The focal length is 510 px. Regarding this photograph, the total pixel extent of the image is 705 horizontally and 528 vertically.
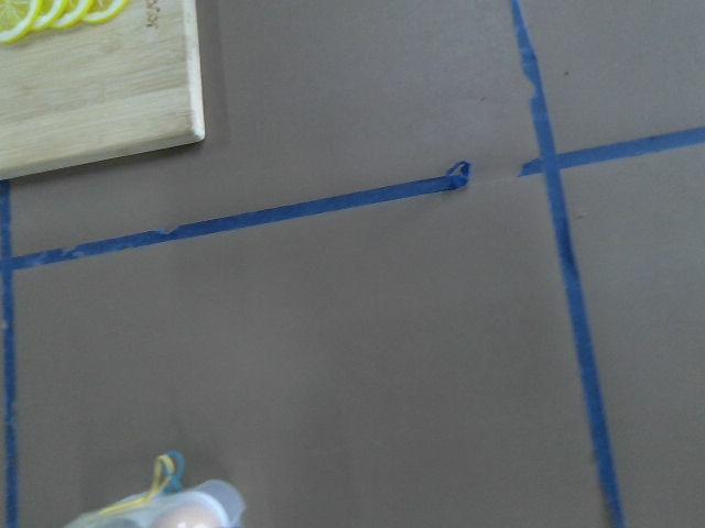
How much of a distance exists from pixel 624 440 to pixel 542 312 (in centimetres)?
8.8

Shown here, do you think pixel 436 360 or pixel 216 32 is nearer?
pixel 436 360

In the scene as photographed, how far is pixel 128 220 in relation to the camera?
1.224 feet

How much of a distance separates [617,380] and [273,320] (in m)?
0.220

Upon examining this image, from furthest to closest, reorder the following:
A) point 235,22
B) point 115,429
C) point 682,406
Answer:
1. point 235,22
2. point 115,429
3. point 682,406

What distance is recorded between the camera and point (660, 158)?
0.321 metres

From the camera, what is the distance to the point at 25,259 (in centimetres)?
38.2

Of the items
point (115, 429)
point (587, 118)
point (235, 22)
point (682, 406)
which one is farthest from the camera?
point (235, 22)

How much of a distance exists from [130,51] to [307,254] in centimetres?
20.2

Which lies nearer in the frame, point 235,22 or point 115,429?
point 115,429

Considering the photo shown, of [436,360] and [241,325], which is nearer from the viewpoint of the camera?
[436,360]

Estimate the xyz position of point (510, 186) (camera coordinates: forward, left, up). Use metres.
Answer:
(0.333, -0.103, 0.050)

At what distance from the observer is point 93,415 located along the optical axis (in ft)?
1.177

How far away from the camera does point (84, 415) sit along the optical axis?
36.0cm

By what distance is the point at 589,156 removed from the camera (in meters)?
0.328

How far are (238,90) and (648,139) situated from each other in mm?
280

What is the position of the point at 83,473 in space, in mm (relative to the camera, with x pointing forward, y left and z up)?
(354, 189, -148)

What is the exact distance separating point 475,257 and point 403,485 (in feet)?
0.498

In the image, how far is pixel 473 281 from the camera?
0.330 m

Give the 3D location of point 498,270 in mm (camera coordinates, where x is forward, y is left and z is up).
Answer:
(328, -93, -5)

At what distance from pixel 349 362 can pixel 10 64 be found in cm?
34.4

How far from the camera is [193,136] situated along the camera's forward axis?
0.363 metres

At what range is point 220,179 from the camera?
0.366 meters
